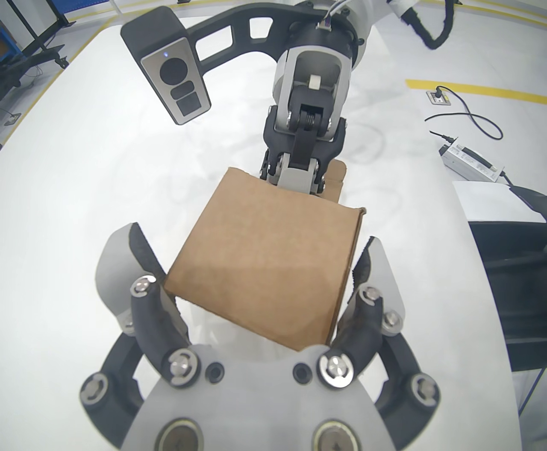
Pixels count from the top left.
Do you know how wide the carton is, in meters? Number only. 0.082
